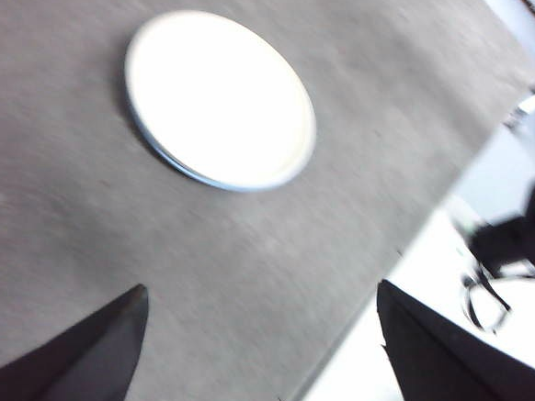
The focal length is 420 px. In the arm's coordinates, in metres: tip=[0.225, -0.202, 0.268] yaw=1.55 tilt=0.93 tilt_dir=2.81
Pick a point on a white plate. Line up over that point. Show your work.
White plate: pixel (221, 97)
Going straight down, the gripper lands at: (146, 377)
Offset right in the image ≈ 0.043 m
Offset up in the image ≈ 0.281 m
Image right, in the arm's axes = (cos(yaw), sin(yaw)) = (cos(1.55), sin(1.55)) = (0.021, 1.000)
Image up, in the arm's axes = (-sin(yaw), cos(yaw)) = (-1.000, 0.021)
Move = offset right × image right + offset up × image up = 0.043 × (0.021, 1.000) + 0.281 × (-1.000, 0.021) = (-0.280, 0.049) m
Goal = tip + move = (0.225, -0.202) + (-0.280, 0.049) = (-0.055, -0.153) m
Distance to move = √((-0.280)² + 0.049²) = 0.284 m
Already lined up (within 0.02 m)? 0.284 ≥ 0.02, so no
